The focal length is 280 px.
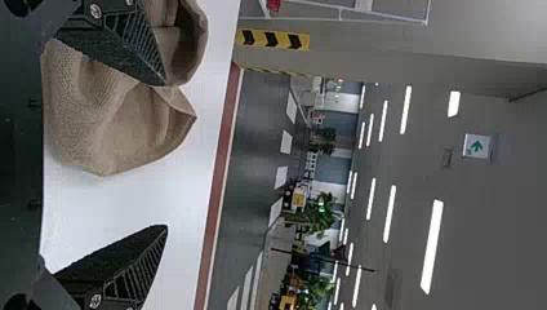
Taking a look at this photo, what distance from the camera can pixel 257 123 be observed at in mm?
4286

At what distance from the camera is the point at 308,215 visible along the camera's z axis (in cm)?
977.8

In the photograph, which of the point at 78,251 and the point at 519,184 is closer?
the point at 78,251

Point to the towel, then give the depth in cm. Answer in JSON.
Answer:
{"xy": [121, 122], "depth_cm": 32.2}

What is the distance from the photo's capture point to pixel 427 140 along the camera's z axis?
4.770 m

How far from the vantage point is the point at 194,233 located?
1.902ft

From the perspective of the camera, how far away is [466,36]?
6.447 feet

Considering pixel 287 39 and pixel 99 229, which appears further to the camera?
pixel 287 39

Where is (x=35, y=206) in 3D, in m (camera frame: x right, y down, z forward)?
(-0.088, 0.019, 0.100)

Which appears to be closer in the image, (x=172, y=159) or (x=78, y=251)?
(x=78, y=251)

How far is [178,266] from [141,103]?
33.7 cm

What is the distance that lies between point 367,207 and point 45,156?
10.014 m

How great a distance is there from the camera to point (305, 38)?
2164 millimetres

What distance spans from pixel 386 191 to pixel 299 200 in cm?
281.6

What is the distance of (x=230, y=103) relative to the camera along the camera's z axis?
2.997m

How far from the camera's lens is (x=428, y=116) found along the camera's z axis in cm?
490.4

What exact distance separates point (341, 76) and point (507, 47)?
51.20 inches

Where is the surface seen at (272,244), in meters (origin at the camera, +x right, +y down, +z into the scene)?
(-0.128, 2.414, 7.434)
